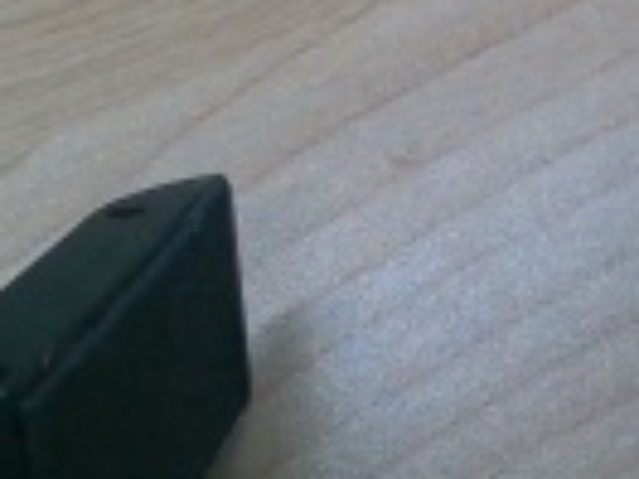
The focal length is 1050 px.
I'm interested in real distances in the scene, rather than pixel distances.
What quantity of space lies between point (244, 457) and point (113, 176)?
3.5cm

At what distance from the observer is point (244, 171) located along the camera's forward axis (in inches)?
4.64

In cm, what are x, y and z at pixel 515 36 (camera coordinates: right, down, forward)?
(2.3, -2.4, 11.9)

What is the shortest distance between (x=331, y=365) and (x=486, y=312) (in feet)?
0.05

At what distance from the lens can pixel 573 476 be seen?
0.320ft

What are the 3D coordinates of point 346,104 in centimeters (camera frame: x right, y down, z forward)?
(0.3, -1.5, 11.9)

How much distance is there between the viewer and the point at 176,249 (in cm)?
8.2

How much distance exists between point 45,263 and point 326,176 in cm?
4.1

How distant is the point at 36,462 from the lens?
6.6 cm

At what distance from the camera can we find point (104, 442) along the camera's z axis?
7.3cm

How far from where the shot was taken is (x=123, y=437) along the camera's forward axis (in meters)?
0.07

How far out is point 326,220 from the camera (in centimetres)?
11.4

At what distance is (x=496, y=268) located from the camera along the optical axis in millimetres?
108

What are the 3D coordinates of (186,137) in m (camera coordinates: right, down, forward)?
(-0.014, -0.011, 0.121)

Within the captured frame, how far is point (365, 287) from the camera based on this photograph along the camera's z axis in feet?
0.36
